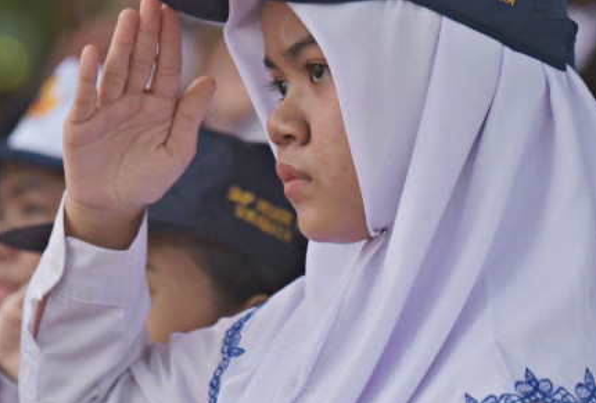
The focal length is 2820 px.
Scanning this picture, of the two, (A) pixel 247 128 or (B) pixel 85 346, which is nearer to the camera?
(B) pixel 85 346

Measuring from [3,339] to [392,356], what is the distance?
174 cm

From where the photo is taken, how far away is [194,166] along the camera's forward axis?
536 centimetres

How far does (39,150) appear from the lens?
6.63 m

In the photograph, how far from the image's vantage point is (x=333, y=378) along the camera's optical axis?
3.74 meters

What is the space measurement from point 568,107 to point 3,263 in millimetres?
2797

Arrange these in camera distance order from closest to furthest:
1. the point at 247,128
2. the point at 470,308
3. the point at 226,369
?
the point at 470,308 < the point at 226,369 < the point at 247,128

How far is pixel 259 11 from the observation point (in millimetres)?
4299

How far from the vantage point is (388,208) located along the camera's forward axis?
12.6ft

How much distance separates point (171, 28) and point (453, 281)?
865mm

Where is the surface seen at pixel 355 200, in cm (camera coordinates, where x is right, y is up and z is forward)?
(8, 0, 387)

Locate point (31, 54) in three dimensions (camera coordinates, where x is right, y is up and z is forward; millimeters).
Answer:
(-1450, 798, 15317)

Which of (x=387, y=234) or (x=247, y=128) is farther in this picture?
(x=247, y=128)

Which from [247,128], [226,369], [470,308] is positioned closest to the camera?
[470,308]

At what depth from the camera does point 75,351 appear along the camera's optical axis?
4338mm

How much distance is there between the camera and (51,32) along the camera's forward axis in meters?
15.5

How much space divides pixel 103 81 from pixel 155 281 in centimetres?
131

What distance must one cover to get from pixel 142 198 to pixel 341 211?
1.57ft

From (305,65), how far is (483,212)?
46cm

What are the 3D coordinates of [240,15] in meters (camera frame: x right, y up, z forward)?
(-0.09, 0.28, 4.30)

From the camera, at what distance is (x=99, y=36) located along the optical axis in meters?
9.96

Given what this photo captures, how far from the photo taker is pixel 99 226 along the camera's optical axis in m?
4.25
